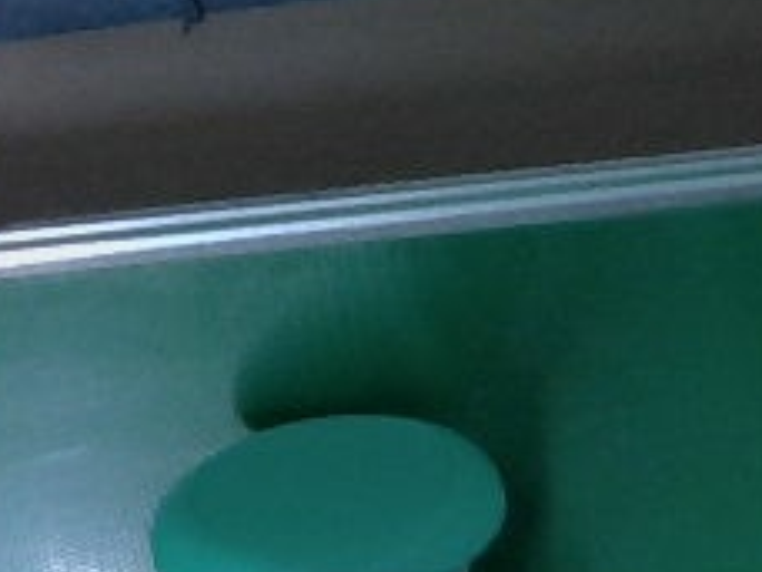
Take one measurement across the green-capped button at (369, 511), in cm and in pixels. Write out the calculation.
Actual size ≈ 4.0 cm
Opposite edges: (155, 542), (503, 493)
Size in pixels = √((503 − 155)² + (542 − 493)²) = 351 px
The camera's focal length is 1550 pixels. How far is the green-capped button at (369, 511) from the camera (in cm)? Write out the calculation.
Depth = focal length × actual size ÷ size in pixels = 1550 × 4.0 ÷ 351 = 17.7 cm
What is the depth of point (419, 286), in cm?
18.5
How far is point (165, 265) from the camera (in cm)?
18.3
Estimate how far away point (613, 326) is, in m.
0.186
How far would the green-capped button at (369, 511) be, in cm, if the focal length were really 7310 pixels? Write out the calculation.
Depth = focal length × actual size ÷ size in pixels = 7310 × 4.0 ÷ 351 = 83.3 cm
